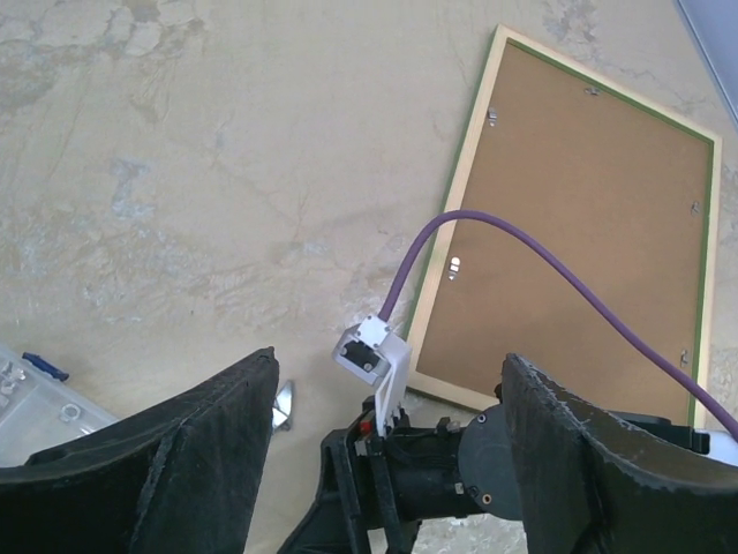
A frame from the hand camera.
Q1. How far from point (280,225) is point (43,136)? (in mm) A rough figure will do.
A1. 208 mm

Q2. At what distance from the camera does point (337,311) appear? (in mm) A rough figure will do.
A2. 455 mm

Q3. Give me the depth of point (183,117). (in mm) A rough figure will do.
A3. 476 mm

Q4. Please tell me whether point (268,387) or point (280,225) is farther from the camera.
A4. Point (280,225)

Q5. Seen from the camera, which is farther off, point (155,402) or point (356,343)?
A5. Point (155,402)

Q6. Point (43,136) is how far from the camera? (in mm) A rough figure will do.
A6. 445 mm

